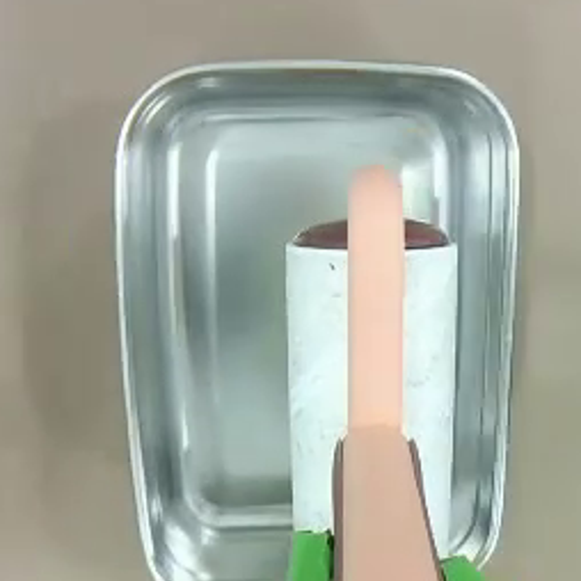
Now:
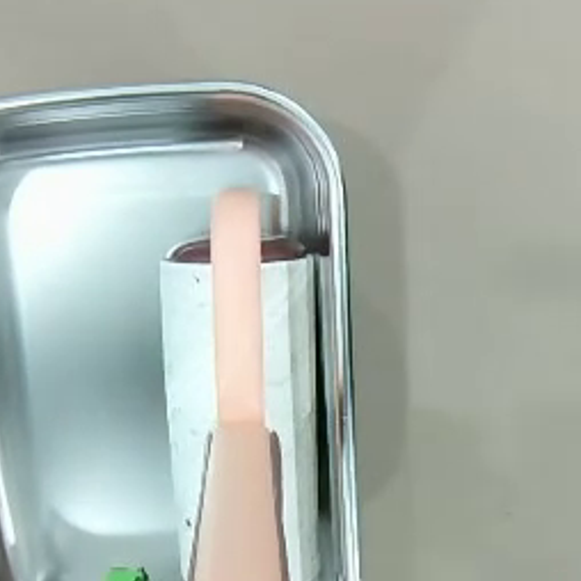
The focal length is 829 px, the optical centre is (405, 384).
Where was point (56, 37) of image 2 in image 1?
[252, 17]
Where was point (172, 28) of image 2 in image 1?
[354, 19]
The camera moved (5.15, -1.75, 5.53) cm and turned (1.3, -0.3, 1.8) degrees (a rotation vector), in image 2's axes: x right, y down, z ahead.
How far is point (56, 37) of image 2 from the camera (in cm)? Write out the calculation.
In image 1: (252, 17)
Lens distortion: too large to triangulate
Estimated depth ≈ 23.0 cm
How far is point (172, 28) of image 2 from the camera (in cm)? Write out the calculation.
In image 1: (354, 19)
Lens distortion: too large to triangulate
Estimated depth ≈ 23.7 cm
